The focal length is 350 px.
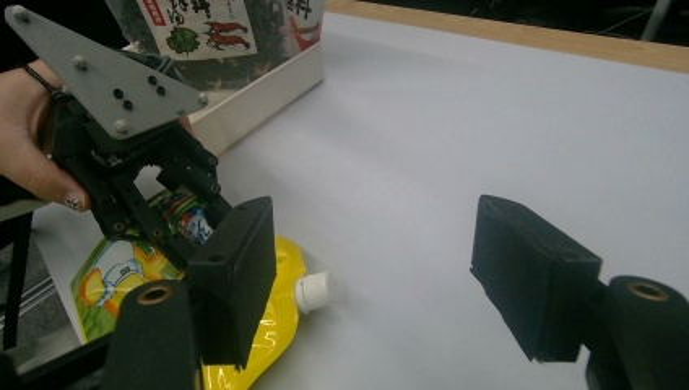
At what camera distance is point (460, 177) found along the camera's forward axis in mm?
285

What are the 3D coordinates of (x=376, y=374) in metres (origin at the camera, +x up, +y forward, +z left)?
(-0.100, 0.196, -0.018)

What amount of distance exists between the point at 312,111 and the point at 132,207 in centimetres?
22.1

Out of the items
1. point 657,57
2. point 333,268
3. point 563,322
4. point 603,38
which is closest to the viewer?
point 563,322

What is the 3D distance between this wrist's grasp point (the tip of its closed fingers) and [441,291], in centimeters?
13.4

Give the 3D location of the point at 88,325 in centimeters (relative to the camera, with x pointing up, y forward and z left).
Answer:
(-8.9, 23.8, 17.4)

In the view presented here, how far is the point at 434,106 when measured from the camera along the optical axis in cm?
35.7

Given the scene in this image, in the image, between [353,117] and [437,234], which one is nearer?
[437,234]

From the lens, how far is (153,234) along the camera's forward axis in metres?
0.223

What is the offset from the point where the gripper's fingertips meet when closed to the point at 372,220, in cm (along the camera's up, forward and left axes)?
(-1.3, 15.9, -1.3)

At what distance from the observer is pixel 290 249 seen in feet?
0.799

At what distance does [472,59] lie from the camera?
0.406m

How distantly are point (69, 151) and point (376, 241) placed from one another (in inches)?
7.80

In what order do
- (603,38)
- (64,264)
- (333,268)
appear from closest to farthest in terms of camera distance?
(333,268), (64,264), (603,38)

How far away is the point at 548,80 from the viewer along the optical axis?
353 millimetres

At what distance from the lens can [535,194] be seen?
26.1 cm

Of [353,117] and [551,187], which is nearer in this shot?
[551,187]

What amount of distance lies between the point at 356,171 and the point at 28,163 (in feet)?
0.724

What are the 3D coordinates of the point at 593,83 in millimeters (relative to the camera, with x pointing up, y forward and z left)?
(107, 336, -239)

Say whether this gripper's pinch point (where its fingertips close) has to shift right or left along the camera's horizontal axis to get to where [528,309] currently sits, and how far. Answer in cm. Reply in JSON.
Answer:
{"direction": "right", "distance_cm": 3.0}

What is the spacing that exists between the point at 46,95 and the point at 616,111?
42.2cm

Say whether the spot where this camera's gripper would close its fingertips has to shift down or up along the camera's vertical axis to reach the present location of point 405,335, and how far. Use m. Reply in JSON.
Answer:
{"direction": "down", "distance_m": 0.077}

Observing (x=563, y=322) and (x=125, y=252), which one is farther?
(x=125, y=252)

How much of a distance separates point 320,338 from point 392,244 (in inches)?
3.18

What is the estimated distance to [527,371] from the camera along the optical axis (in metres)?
0.184

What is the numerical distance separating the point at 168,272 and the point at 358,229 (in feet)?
0.456

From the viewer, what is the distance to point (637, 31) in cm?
148.9
